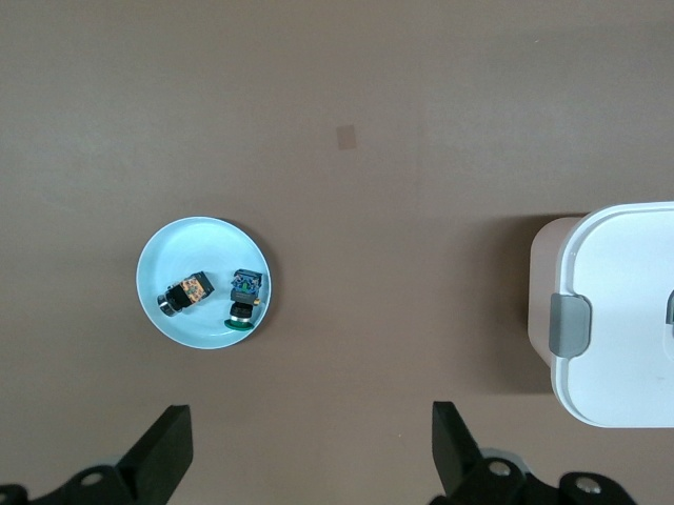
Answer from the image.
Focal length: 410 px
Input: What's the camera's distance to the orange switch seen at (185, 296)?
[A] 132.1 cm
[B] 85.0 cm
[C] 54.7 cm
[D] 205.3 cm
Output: [C] 54.7 cm
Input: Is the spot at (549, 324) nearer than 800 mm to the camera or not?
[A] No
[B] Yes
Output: [B] Yes
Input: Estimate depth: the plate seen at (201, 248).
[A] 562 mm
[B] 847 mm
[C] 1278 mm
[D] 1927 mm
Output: [A] 562 mm
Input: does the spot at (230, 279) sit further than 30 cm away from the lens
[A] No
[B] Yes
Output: [B] Yes
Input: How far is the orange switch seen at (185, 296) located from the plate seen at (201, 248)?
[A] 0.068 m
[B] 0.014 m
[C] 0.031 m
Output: [A] 0.068 m
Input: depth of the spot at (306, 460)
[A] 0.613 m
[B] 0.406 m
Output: [A] 0.613 m
